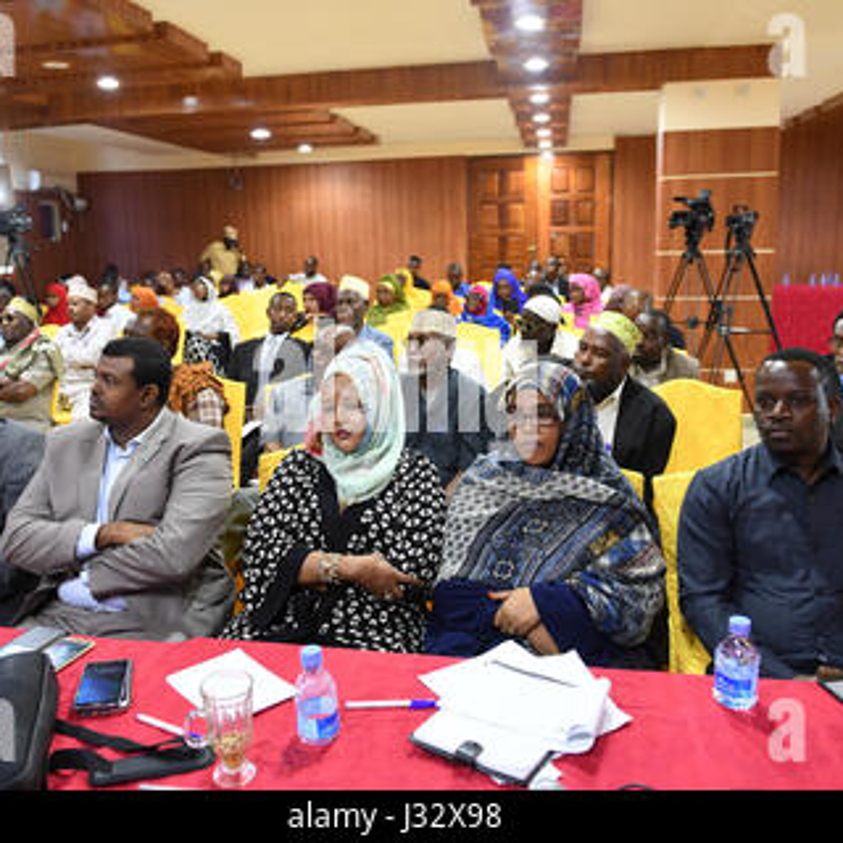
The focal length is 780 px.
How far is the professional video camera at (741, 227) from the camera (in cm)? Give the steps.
Edge pixels: (741, 204), (741, 244)
Physical size ≈ 28.3 cm
Size in the image = 244 - 204 = 40 px
Depth = focal length × physical size / size in the image = 780 × 28.3 / 40 = 551.9 cm
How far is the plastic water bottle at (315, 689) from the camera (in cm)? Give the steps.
Edge pixels: (314, 645), (320, 746)
Physical size ≈ 16.9 cm
Size in the image = √((320 - 314)² + (746 - 645)²) = 101 px
Depth = focal length × physical size / size in the image = 780 × 16.9 / 101 = 130.5 cm
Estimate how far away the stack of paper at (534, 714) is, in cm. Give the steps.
Edge pixels: (420, 680), (630, 717)
Physical size ≈ 35.8 cm
Size in the image = √((630 - 420)² + (717 - 680)²) = 213 px
Depth = focal length × physical size / size in the image = 780 × 35.8 / 213 = 131.1 cm
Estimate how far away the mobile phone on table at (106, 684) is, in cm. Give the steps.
Edge pixels: (74, 694), (131, 693)
Physical size ≈ 10.6 cm
Size in the image = √((131 - 74)² + (694 - 693)²) = 57 px
Depth = focal length × physical size / size in the image = 780 × 10.6 / 57 = 145.1 cm
